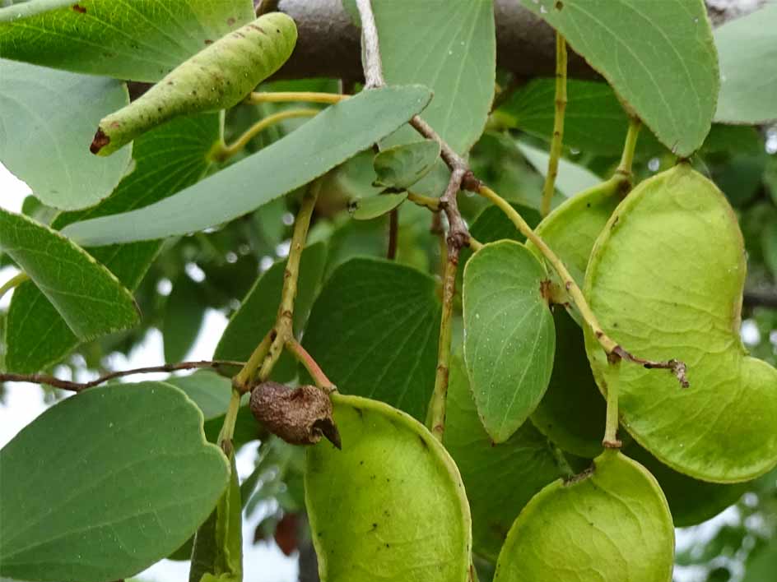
I need the length of the twig at column 578, row 293. I need it in cm. Digits only. -> 4.2
Along its longest axis, how long is the green leaf at column 263, row 168? I need it in cm. Digits only. -> 5.4
Let me check the distance from the cluster of green pods at column 546, row 551 to the green leaf at column 263, row 168. I need it in cm. Digits only. -> 6.9
